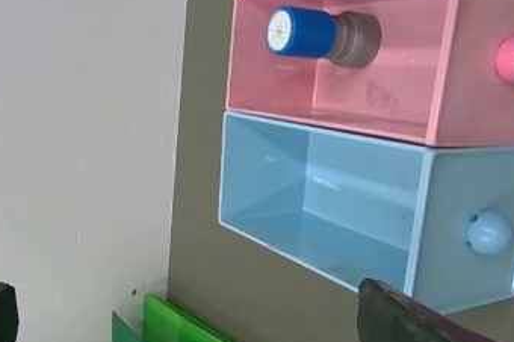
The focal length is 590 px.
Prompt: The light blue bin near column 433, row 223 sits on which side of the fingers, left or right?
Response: right

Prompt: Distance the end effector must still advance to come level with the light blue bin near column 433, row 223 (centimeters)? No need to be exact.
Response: approx. 7 cm

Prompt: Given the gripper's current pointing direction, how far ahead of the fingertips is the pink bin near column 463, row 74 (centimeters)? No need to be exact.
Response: approx. 11 cm

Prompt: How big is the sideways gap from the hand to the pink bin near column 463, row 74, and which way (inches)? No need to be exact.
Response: 4 in right

